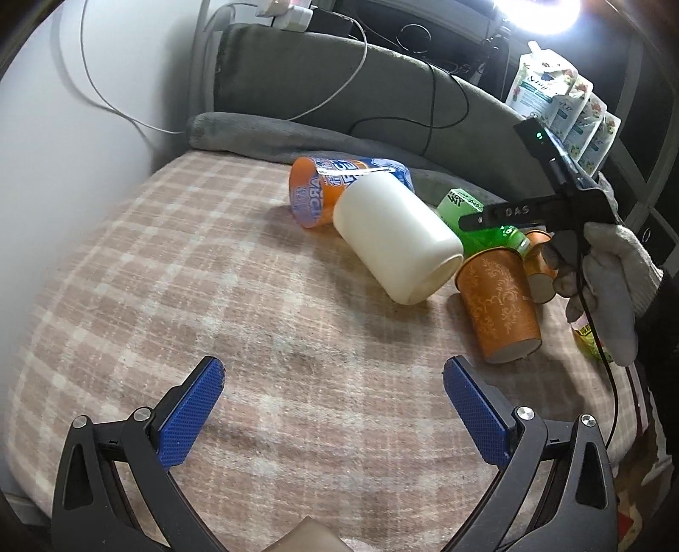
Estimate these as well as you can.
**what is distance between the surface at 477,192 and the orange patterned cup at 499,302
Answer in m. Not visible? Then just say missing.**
0.246

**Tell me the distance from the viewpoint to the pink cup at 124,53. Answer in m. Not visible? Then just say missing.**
missing

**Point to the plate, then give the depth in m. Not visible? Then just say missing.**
missing

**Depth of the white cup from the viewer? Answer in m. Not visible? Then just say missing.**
0.177

